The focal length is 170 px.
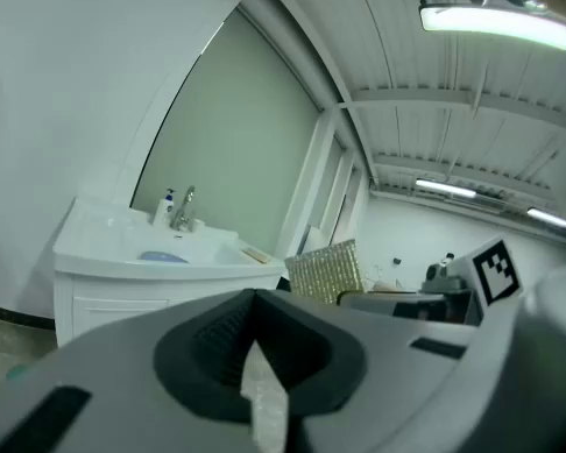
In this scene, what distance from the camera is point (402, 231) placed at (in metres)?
4.212

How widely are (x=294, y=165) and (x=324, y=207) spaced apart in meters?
1.188

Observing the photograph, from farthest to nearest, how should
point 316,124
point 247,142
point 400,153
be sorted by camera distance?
1. point 400,153
2. point 316,124
3. point 247,142

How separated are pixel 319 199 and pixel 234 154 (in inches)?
67.55

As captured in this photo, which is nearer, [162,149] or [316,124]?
[162,149]

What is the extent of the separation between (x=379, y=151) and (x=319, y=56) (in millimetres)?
2277

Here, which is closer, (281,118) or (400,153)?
(281,118)

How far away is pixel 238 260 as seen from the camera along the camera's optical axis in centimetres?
97.1

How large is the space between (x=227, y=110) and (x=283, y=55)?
0.961 meters

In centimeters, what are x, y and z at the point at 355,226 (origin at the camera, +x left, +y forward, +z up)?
(-169.8, 404.8, -2.1)

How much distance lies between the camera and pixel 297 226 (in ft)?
6.564

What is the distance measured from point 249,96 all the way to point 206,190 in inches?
33.25

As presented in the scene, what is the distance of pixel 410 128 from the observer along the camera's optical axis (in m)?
2.191

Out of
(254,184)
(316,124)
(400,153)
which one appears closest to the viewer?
(254,184)

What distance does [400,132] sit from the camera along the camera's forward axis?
2356 mm

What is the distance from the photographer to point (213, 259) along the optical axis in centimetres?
101.9

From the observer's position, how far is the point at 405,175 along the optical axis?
3599 mm

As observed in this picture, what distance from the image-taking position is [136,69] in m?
0.439

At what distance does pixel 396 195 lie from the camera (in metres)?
4.177

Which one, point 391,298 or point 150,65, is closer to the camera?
point 391,298

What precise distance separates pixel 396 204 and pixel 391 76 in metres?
3.526

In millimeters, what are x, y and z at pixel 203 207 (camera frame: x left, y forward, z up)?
(561, 1150, 125)

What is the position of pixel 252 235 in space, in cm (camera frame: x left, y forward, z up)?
(29.1, 165.5, -9.2)
